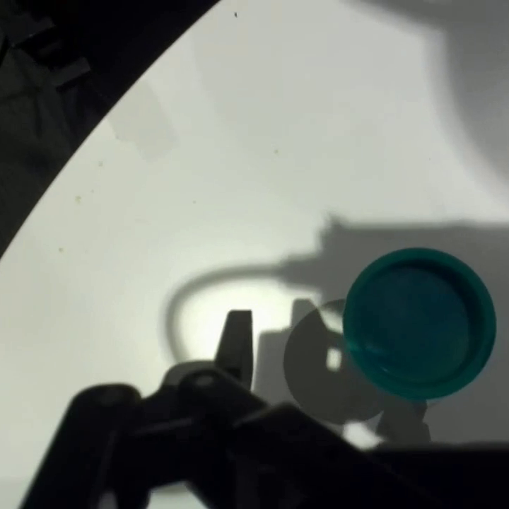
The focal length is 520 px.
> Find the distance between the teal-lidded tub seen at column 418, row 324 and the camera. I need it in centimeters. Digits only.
18
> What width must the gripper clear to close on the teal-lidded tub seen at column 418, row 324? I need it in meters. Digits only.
0.05
